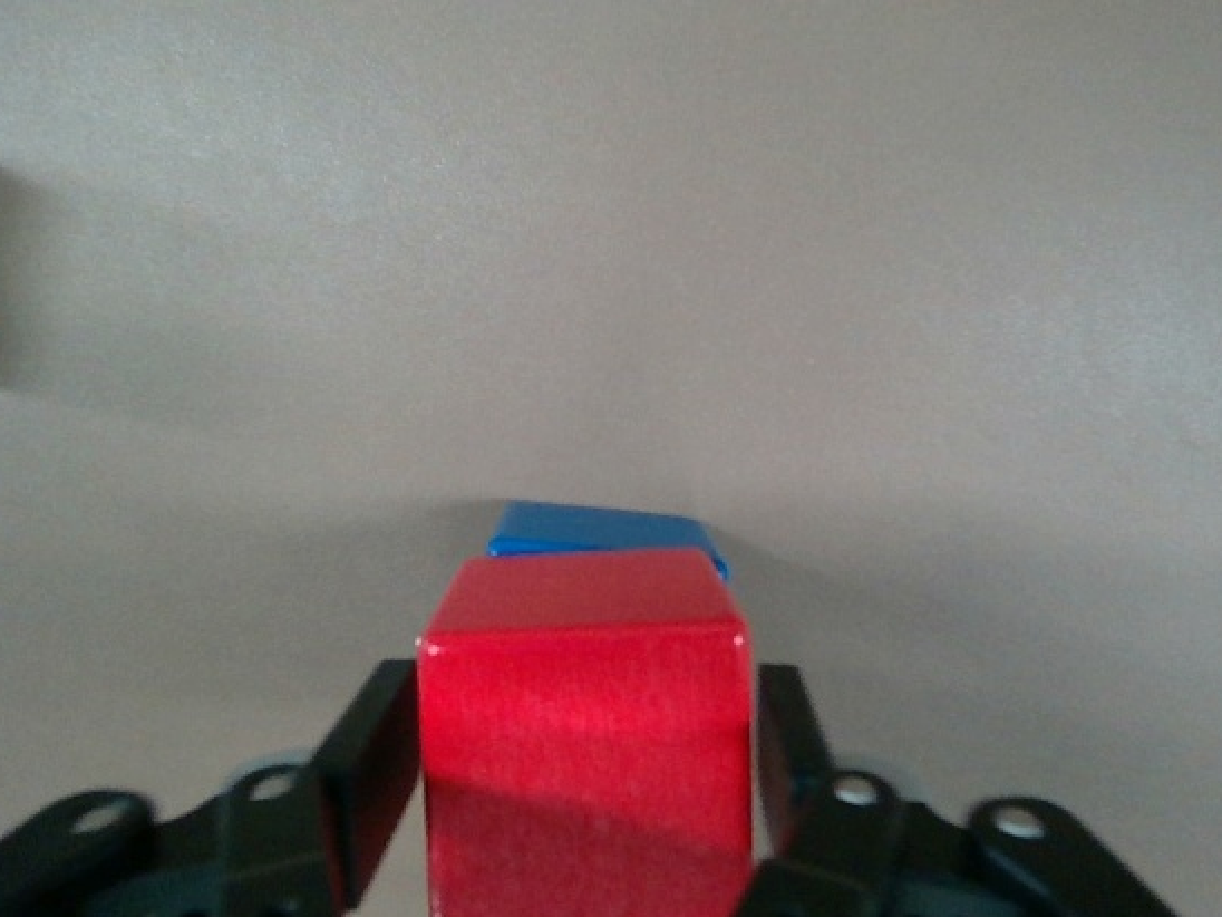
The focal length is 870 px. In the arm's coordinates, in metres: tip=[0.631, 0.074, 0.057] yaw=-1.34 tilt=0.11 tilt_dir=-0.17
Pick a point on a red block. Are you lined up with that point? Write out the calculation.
Red block: at (583, 726)
Spot straight below the gripper: (595, 708)
Offset right in the picture ≈ -0.002 m
Offset up in the picture ≈ 0.011 m, ignoring height (the point only appears below the landing spot because of the viewpoint)
Picture right, in the arm's axes = (cos(yaw), sin(yaw)) = (cos(-1.34), sin(-1.34)) = (0.229, -0.973)
Picture up, in the arm's axes = (-sin(yaw), cos(yaw)) = (0.973, 0.229)
Move = offset right * picture right + offset up * picture up = -0.002 * (0.229, -0.973) + 0.011 * (0.973, 0.229) = (0.010, 0.004) m
Target = tip + move = (0.631, 0.074) + (0.010, 0.004) = (0.641, 0.078) m
Length of the move = sqrt(0.010^2 + 0.004^2) = 0.011 m
Lined up (within 0.02 m)? 0.011 < 0.02, so yes
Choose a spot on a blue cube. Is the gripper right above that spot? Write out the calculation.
Blue cube: at (603, 525)
Spot straight below the gripper: (595, 708)
Offset right in the picture ≈ 0.001 m
Offset up in the picture ≈ 0.027 m
Picture right, in the arm's axes = (cos(yaw), sin(yaw)) = (cos(-1.34), sin(-1.34)) = (0.229, -0.973)
Picture up, in the arm's axes = (-sin(yaw), cos(yaw)) = (0.973, 0.229)
Move = offset right * picture right + offset up * picture up = 0.001 * (0.229, -0.973) + 0.027 * (0.973, 0.229) = (0.026, 0.005) m
Target = tip + move = (0.631, 0.074) + (0.026, 0.005) = (0.657, 0.079) m
Length of the move = sqrt(0.026^2 + 0.005^2) = 0.026 m
Lined up (within 0.02 m)? 0.026 >= 0.02, so no
